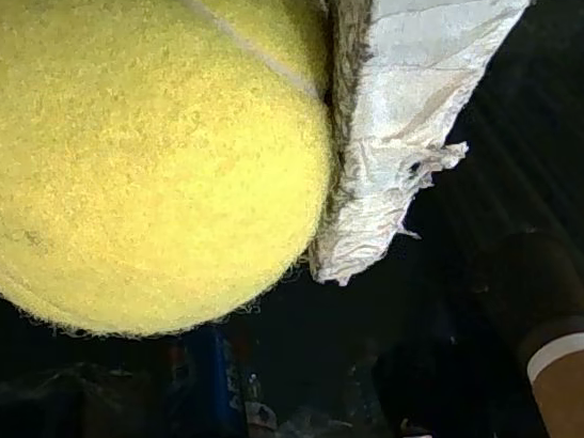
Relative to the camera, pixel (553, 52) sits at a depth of 0.34 m.
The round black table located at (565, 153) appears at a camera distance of 0.38 m.
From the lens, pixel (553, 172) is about 0.39 m away.
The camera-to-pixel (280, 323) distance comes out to 0.44 m.
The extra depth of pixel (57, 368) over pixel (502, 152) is 0.06 m.
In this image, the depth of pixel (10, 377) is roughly 0.43 m.
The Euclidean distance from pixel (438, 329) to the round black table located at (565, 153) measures 0.14 m.
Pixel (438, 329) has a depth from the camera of 0.46 m.
